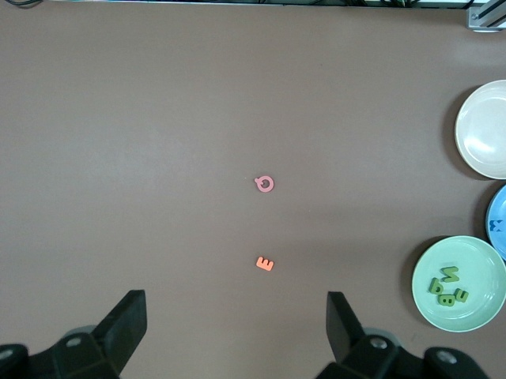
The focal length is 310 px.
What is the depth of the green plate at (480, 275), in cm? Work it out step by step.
Physical size: about 19.7 cm
Edge pixels: (458, 236), (458, 332)
Size in pixels = 332 - 236 = 96 px
Depth = focal length * physical size / size in pixels = 310 * 19.7 / 96 = 63.6 cm
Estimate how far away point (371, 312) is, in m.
0.644
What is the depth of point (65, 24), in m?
0.608
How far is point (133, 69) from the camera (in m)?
0.614
